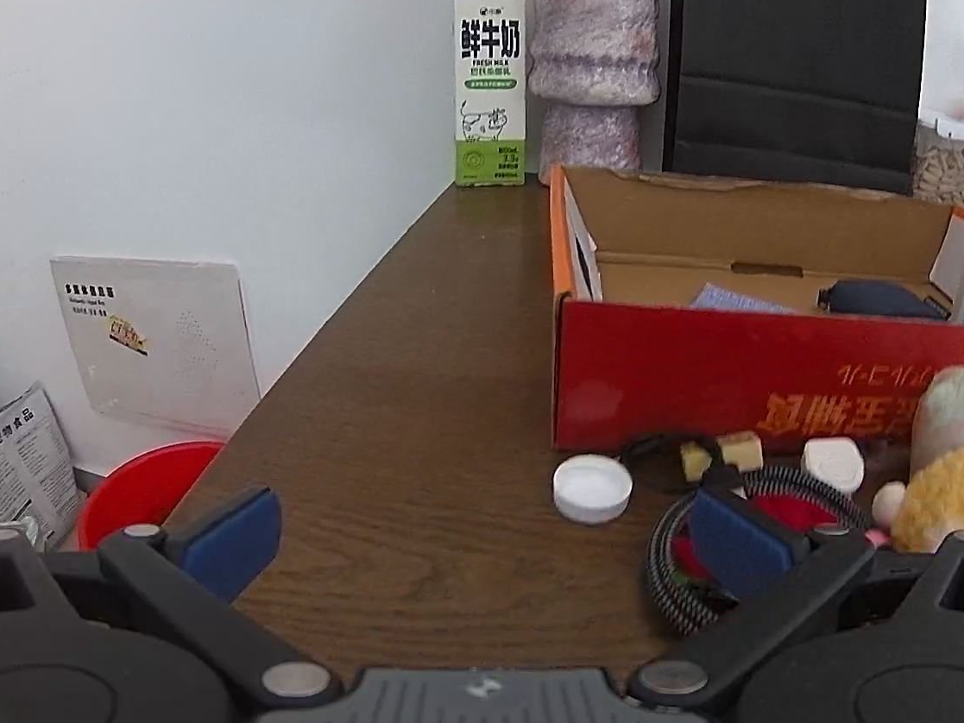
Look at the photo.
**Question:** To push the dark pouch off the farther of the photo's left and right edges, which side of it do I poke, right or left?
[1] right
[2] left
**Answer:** [1]

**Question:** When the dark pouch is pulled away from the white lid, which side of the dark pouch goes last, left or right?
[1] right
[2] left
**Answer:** [2]

